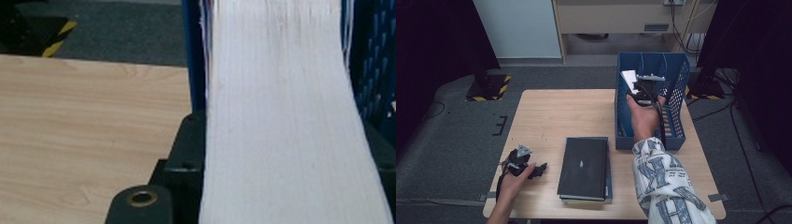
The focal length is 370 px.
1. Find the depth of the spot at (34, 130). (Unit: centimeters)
approximately 43.5 cm
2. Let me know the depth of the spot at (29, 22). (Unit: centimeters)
approximately 163.2 cm
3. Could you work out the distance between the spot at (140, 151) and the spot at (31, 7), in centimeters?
approximately 160.4 cm
